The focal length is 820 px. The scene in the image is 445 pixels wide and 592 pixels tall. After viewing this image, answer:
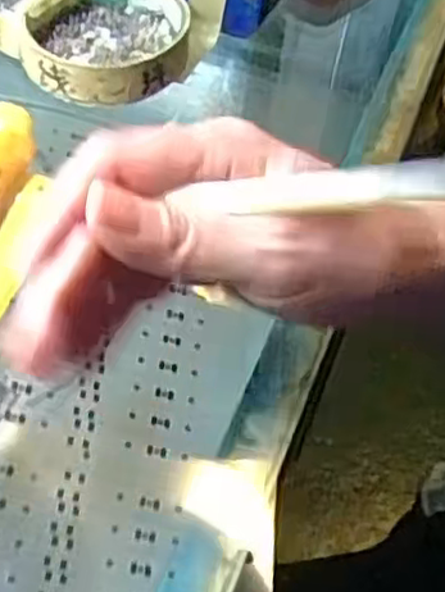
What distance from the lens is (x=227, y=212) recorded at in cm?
23.8

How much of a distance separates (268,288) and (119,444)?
0.08 m

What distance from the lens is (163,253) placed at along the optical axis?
0.23m

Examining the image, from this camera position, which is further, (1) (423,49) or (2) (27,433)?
(1) (423,49)

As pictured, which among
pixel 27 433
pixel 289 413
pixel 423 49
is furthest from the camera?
pixel 423 49

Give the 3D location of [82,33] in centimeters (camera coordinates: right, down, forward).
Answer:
(-7.4, -13.7, 43.0)

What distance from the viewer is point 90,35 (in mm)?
431

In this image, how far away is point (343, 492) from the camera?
114.4cm

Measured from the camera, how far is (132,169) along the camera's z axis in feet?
0.77

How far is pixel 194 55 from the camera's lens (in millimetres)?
451

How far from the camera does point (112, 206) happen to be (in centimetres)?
22.3

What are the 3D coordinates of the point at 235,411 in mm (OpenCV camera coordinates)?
(4, 42, 297)

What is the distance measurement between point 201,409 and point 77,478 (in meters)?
0.05

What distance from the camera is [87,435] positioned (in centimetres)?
27.1

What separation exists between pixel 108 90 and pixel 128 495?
0.678ft

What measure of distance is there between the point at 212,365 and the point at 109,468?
0.06m

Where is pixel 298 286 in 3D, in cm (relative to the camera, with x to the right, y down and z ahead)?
(2.1, -0.3, 24.1)

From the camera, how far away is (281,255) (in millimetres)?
235

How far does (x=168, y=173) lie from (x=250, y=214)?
1.04 inches

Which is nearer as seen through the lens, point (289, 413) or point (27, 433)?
point (27, 433)

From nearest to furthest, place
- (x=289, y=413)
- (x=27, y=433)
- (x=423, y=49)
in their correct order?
1. (x=27, y=433)
2. (x=289, y=413)
3. (x=423, y=49)

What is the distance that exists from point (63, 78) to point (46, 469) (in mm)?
208
